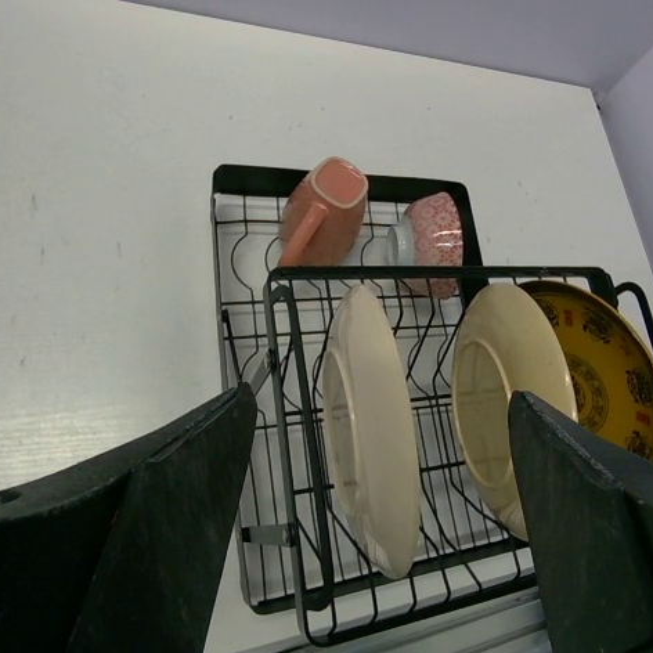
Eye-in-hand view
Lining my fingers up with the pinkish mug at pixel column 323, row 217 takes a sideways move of 71 millimeters left.
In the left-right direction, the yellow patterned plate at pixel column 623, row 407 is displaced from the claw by 133 millimeters right.
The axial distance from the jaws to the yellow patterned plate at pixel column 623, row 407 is 87 millimeters.
